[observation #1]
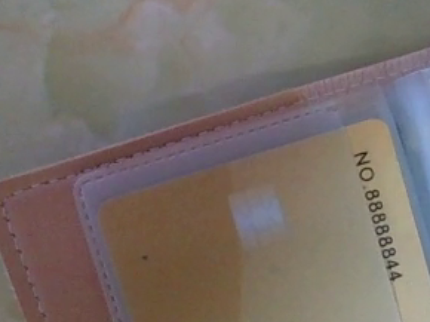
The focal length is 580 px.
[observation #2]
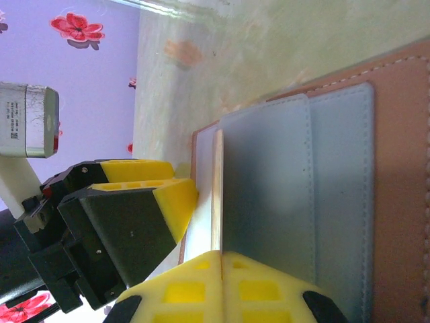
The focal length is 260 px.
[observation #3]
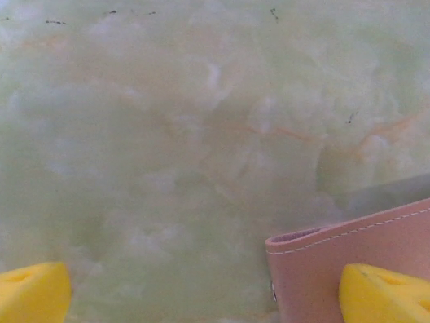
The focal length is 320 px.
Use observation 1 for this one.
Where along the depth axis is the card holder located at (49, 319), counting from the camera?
About 0.108 meters.
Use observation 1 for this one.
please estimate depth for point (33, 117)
About 0.110 meters from the camera.
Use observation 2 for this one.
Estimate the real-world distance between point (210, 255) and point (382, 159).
About 0.058 meters apart.
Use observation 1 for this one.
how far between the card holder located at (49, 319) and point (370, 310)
They're about 0.059 meters apart.
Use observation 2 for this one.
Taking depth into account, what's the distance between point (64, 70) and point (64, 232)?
0.629 meters
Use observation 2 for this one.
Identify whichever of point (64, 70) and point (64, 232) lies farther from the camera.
It would be point (64, 70).
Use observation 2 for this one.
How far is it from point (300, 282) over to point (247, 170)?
Best guess: 0.058 meters.
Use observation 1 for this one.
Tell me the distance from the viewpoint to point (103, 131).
0.111 meters or so.
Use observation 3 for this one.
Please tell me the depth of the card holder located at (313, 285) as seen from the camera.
0.098 meters or so.
